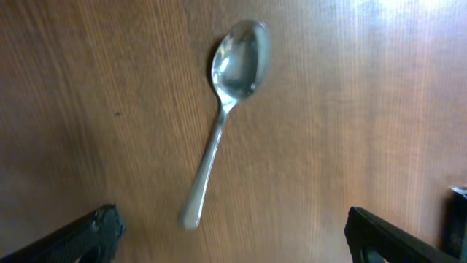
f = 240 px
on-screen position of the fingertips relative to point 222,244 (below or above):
above
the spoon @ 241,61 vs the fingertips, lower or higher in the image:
higher
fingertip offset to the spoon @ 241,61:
0.007 m right, 0.043 m up, 0.121 m forward
